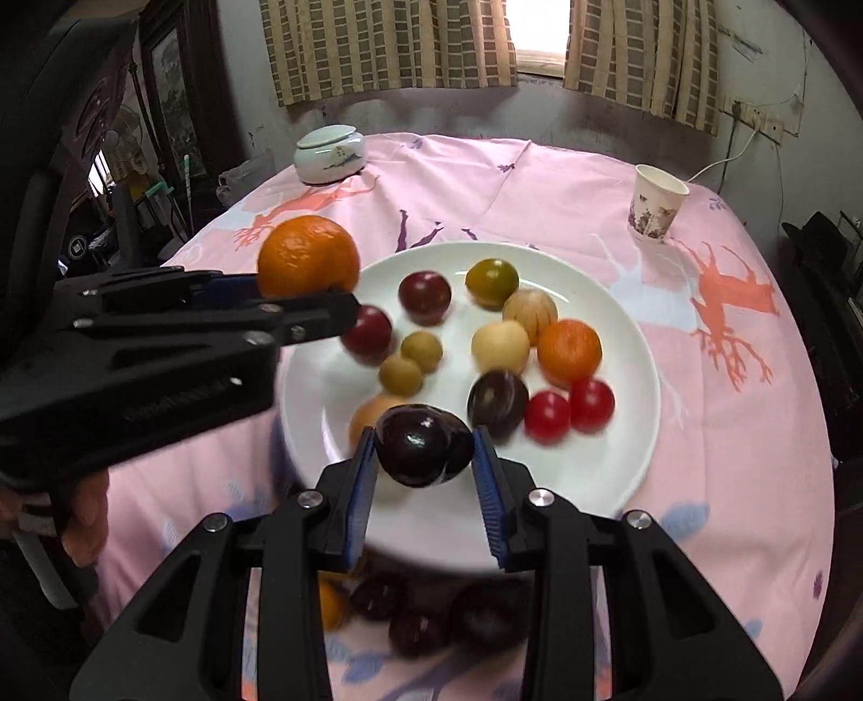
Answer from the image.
- If the camera may only move in a straight line, which of the dark plum or the greenish-yellow fruit located at (491, 283) is the shorter trip to bump?
Options: the dark plum | the greenish-yellow fruit
- the dark plum
- Pulled directly away from the camera, would the greenish-yellow fruit located at (491, 283) lead the way ahead of the dark plum?
Options: yes | no
- yes
